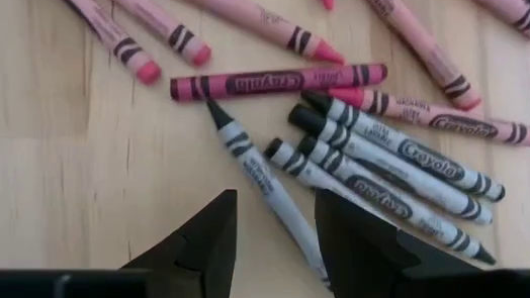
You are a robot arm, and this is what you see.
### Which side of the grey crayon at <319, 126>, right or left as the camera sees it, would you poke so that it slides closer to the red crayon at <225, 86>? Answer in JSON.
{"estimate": "right"}

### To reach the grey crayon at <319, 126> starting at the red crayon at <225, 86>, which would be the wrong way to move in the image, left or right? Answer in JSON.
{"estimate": "left"}

